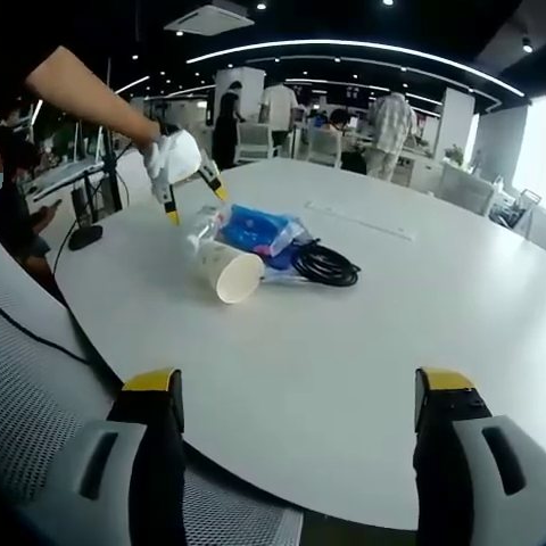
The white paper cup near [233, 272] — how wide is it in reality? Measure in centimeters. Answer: roughly 8 centimeters
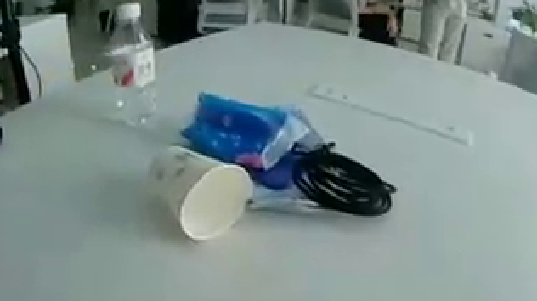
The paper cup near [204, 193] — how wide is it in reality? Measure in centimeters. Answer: roughly 7 centimeters
